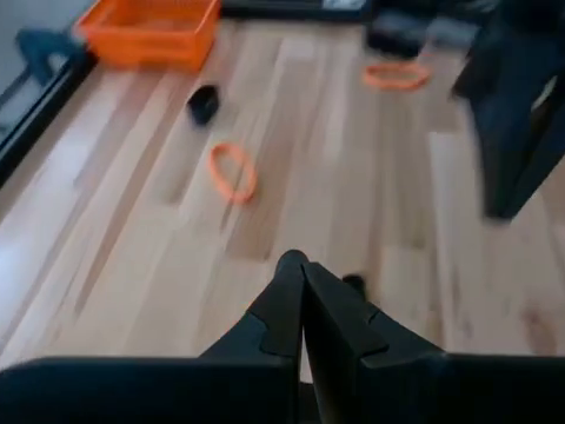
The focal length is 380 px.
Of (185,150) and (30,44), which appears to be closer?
(185,150)

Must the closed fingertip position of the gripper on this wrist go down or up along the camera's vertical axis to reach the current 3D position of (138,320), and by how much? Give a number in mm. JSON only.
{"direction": "down", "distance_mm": 61}

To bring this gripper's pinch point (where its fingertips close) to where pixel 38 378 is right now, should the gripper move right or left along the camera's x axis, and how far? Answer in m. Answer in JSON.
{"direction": "left", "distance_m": 0.029}

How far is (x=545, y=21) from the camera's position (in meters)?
0.167

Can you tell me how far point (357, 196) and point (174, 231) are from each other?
6.45 inches

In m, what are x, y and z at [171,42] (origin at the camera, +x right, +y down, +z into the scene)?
(-0.128, -0.193, 0.431)

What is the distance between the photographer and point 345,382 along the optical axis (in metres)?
0.066

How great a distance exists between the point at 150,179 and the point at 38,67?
0.277m

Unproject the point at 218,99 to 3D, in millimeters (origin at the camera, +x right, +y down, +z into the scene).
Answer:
(-71, -124, 419)

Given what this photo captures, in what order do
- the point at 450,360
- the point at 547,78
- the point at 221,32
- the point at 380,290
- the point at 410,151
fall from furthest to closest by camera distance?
the point at 221,32
the point at 410,151
the point at 380,290
the point at 547,78
the point at 450,360

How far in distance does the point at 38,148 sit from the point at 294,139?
0.890 feet

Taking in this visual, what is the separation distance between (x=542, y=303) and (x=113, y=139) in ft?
1.352

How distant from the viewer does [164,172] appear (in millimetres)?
368

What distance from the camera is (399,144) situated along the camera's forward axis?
38.2 cm

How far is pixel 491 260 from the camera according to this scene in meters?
0.302

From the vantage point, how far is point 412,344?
62 millimetres

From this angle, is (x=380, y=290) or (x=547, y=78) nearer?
(x=547, y=78)

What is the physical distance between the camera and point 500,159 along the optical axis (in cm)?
17.4

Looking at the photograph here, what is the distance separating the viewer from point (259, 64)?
1.552ft

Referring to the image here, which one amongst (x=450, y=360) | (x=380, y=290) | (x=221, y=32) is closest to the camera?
(x=450, y=360)

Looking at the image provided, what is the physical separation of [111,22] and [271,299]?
0.536m

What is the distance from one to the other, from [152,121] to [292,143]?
158mm

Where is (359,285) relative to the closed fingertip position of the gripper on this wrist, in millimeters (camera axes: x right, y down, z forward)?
(48, 32, 163)

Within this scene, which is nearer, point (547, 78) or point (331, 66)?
point (547, 78)

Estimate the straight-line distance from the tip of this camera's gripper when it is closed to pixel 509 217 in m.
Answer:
0.117

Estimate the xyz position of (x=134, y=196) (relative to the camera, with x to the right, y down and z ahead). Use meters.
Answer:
(-0.138, -0.015, 0.351)

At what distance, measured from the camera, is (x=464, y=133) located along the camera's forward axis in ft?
1.275
